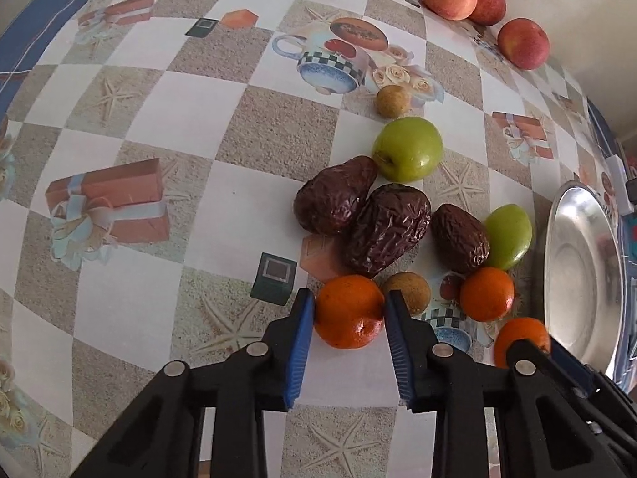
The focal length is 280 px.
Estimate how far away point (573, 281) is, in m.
0.22
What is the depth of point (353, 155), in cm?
17.0
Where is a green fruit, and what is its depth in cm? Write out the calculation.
Pixel: (408, 147)
Edge pixels: (392, 121), (424, 177)
Span in pixels = sqrt((424 - 392)**2 + (177 - 121)**2) = 64 px
True span ~ 3.6 cm
Distance = focal length * true span / span in pixels = 280 * 3.6 / 64 = 15.8 cm
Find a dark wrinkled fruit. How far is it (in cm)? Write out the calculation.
Pixel: (327, 203)
Edge pixels: (321, 171), (355, 217)
Span in pixels = sqrt((355 - 321)**2 + (217 - 171)**2) = 57 px
True span ~ 2.7 cm
Distance = focal length * true span / span in pixels = 280 * 2.7 / 57 = 13.3 cm
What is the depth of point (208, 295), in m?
0.12
